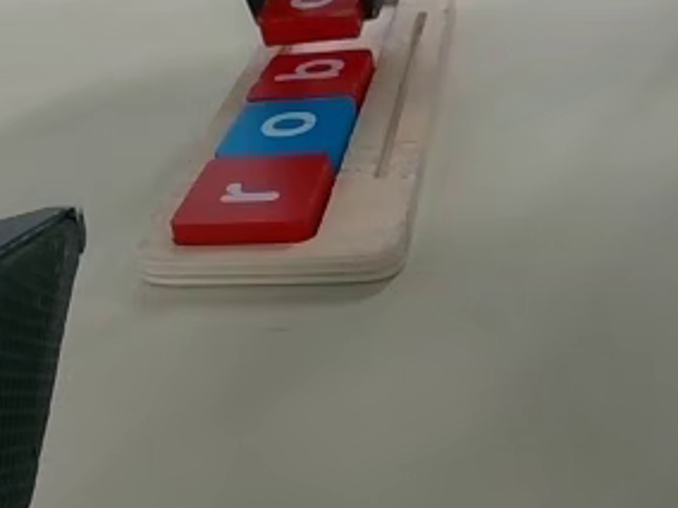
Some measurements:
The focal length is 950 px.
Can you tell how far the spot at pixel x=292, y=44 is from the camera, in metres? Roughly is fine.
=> It's roughly 0.27 metres from the lens.
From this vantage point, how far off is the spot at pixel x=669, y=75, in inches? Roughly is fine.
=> Estimated at 10 inches.
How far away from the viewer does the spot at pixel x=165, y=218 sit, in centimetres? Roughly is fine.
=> Looks like 21 centimetres.
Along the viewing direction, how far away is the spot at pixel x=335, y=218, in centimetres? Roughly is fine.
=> It's roughly 20 centimetres from the lens.
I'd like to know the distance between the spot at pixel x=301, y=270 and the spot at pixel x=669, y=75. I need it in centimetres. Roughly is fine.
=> Just about 12 centimetres.
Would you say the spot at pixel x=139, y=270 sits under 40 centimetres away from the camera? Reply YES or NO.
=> YES
